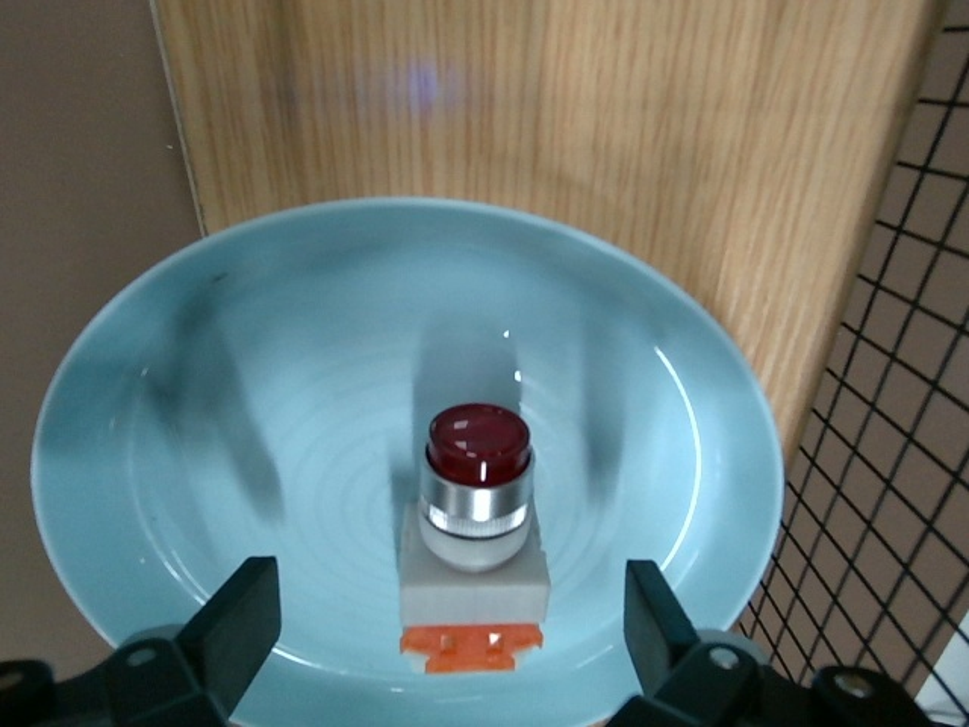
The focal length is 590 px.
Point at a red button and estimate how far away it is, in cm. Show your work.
Position in the image: (479, 447)
Opposite edges: (427, 445), (529, 445)
Size in the image = 529 − 427 = 102 px
Physical size ≈ 2.3 cm
Depth = focal length × physical size ÷ size in the image = 590 × 2.3 ÷ 102 = 13.3 cm
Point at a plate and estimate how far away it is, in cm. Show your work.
Position in the image: (236, 412)
Opposite edges: (34, 462), (780, 462)
Size in the image = 780 − 34 = 746 px
Physical size ≈ 17.2 cm
Depth = focal length × physical size ÷ size in the image = 590 × 17.2 ÷ 746 = 13.6 cm
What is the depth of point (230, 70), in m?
0.113
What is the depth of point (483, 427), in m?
0.136
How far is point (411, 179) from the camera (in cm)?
12.5
